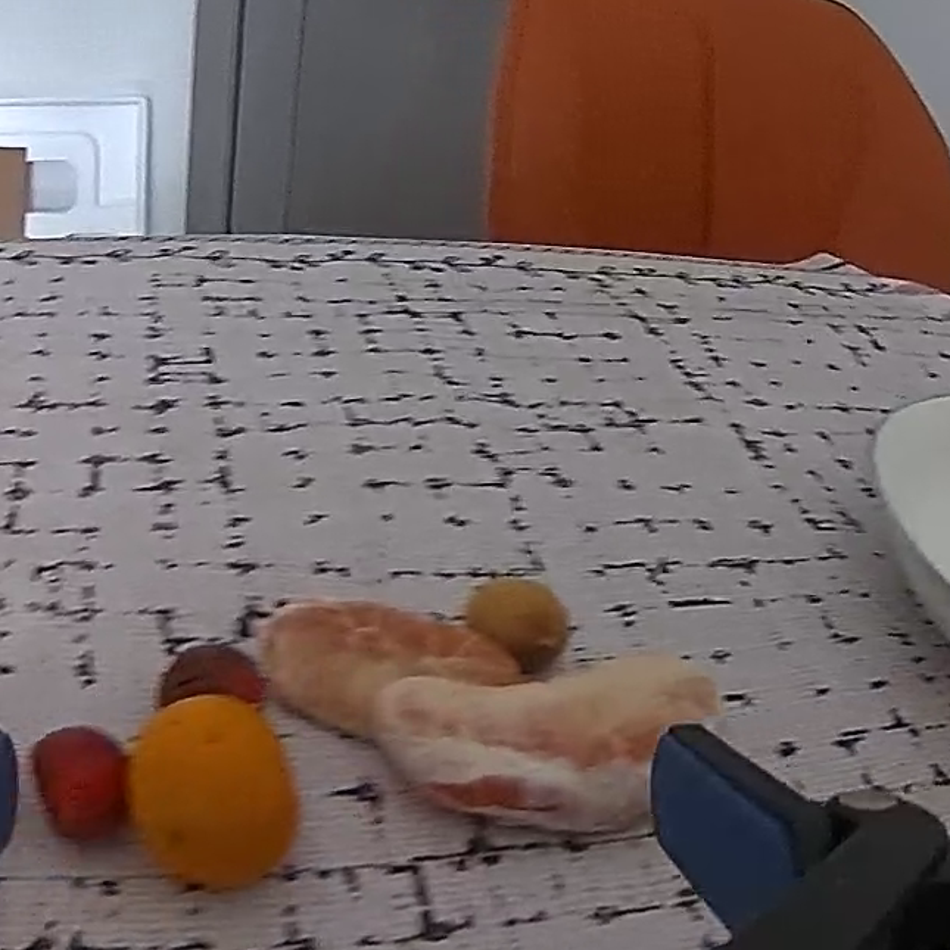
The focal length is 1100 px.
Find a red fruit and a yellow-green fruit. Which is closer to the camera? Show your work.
Red fruit: at (75, 769), depth: about 21.7 cm
Yellow-green fruit: at (517, 616), depth: about 27.6 cm
Comparison: 21.7 < 27.6
Closer to the camera: red fruit
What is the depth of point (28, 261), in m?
0.502
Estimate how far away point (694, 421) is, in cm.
41.0
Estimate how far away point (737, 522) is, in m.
0.356
